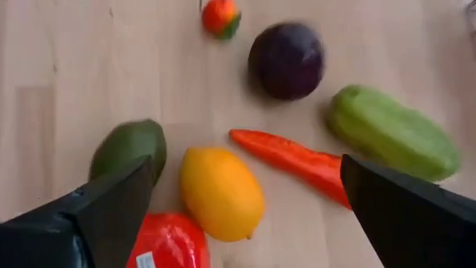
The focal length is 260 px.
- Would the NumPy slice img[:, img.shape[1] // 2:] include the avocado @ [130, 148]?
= no
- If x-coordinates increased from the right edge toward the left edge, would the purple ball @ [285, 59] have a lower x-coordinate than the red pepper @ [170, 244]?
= yes
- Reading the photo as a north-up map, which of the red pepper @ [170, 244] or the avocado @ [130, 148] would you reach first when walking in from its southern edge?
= the red pepper
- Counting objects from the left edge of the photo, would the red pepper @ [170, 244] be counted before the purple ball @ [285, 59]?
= yes
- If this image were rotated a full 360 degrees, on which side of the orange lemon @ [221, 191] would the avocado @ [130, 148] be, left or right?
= left
